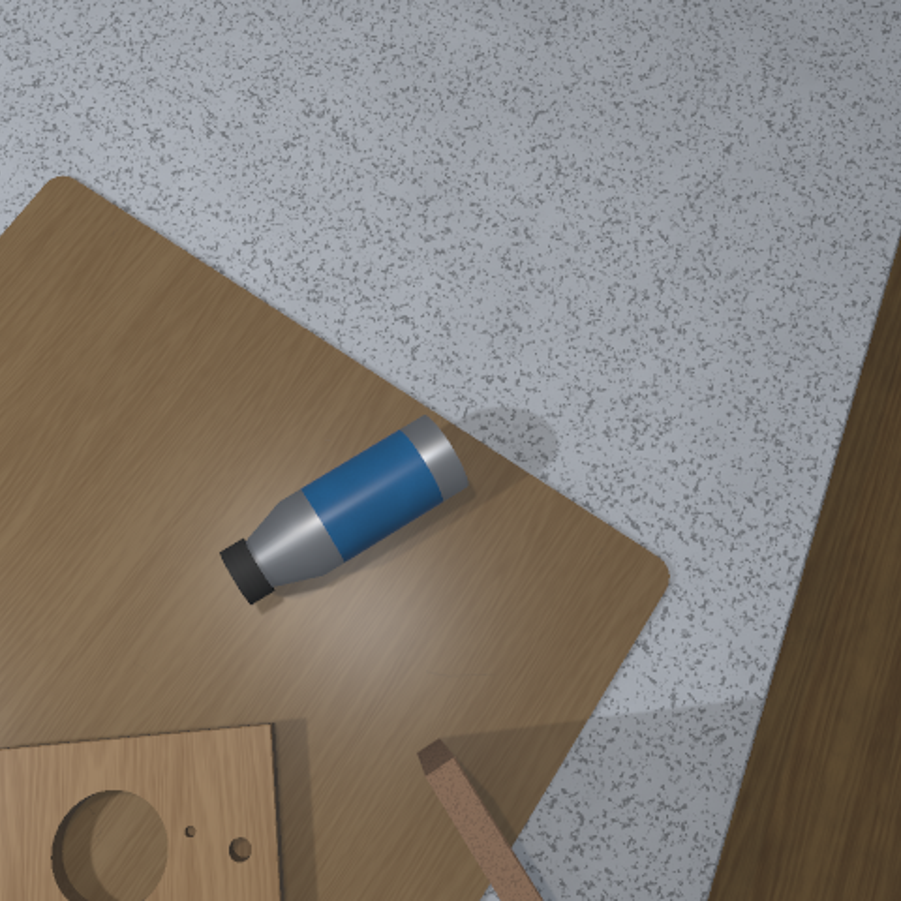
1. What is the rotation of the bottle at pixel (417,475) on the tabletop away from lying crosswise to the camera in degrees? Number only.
33
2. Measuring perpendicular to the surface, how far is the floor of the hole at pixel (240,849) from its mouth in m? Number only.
0.012
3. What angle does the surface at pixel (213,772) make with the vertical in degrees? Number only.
90
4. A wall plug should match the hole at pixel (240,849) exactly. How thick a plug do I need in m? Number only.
0.011
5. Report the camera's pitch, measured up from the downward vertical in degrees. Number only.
15
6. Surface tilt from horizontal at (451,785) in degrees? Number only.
0
